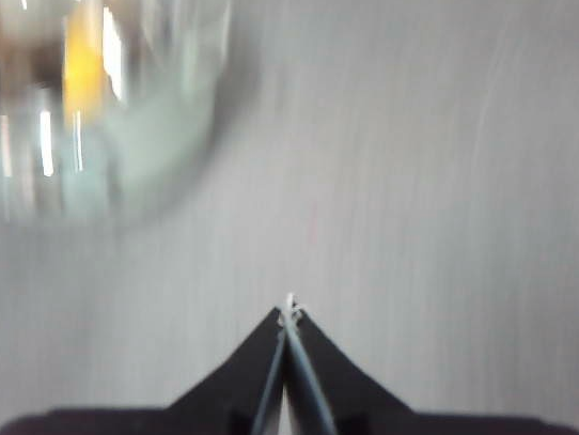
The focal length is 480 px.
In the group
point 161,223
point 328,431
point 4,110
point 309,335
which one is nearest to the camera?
point 328,431

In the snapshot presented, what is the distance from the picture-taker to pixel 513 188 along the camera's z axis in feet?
1.600

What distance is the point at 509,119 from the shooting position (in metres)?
0.542

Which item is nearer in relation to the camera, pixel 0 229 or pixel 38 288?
pixel 38 288

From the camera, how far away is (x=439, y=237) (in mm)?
461

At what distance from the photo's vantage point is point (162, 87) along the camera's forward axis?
417 mm

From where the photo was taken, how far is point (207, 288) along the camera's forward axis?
1.454 feet

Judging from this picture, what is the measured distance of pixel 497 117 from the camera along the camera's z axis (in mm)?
545

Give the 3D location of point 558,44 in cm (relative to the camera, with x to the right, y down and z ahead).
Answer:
(33.6, -21.7, 60.8)

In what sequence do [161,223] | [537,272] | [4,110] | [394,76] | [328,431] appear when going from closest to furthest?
[328,431] < [4,110] < [537,272] < [161,223] < [394,76]

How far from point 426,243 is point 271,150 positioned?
0.639ft

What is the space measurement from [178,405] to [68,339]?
391 millimetres

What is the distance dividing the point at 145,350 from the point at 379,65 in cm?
42.7

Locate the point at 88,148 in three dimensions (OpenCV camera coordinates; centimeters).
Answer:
(-16.8, -5.8, 40.6)

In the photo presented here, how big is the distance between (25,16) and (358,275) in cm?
42.2

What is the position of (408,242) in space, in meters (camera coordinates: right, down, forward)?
(0.114, 0.024, 0.460)

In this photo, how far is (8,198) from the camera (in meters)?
0.507

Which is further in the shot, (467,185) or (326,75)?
(326,75)

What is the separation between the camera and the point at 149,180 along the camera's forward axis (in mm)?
466

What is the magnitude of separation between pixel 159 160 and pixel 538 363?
375 millimetres

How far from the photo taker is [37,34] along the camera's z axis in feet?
1.639

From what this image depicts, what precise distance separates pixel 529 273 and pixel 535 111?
211 mm

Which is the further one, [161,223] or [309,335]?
[161,223]
